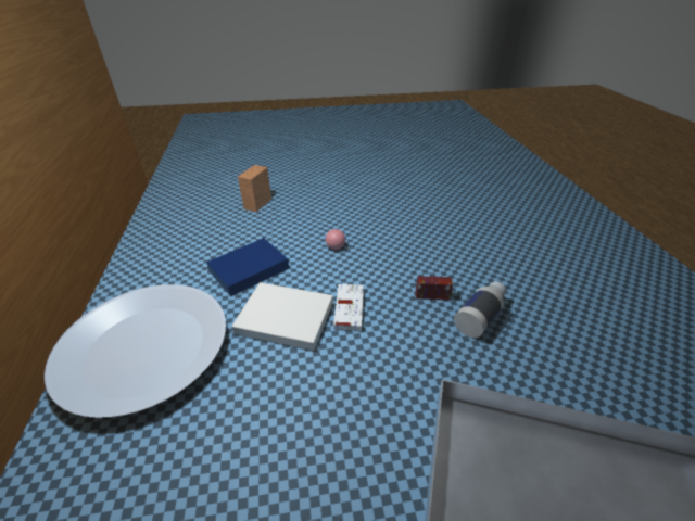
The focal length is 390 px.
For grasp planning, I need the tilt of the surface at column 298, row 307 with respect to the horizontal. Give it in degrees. 0 degrees
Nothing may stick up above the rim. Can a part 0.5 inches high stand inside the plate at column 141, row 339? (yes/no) Yes
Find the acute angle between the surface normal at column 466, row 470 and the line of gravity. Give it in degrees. 0 degrees
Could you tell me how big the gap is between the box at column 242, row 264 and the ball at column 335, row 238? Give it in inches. 3.7 inches
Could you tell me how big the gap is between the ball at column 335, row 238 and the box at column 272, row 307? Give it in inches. 5.6 inches
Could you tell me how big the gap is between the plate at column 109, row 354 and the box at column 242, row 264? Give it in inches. 1.3 inches
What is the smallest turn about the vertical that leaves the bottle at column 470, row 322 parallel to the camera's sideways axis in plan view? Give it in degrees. 49 degrees
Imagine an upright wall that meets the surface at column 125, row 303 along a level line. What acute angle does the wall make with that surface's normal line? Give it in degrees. 28 degrees
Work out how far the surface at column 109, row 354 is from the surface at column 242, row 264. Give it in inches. 10.3 inches
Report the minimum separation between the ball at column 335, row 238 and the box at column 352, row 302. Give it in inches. 4.4 inches
